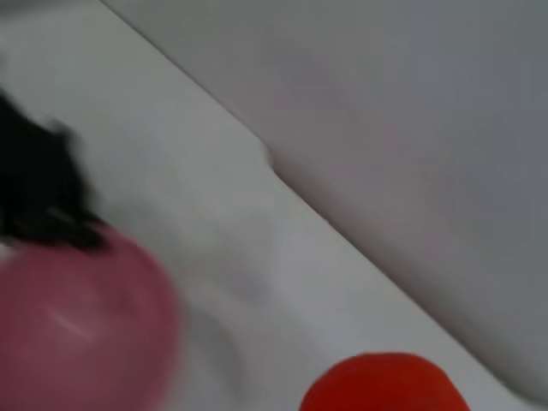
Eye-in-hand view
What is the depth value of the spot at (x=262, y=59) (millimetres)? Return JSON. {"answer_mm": 528}
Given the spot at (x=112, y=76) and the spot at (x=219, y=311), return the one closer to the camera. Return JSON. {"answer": "spot at (x=219, y=311)"}
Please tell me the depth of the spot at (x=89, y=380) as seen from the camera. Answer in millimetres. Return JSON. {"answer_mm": 401}
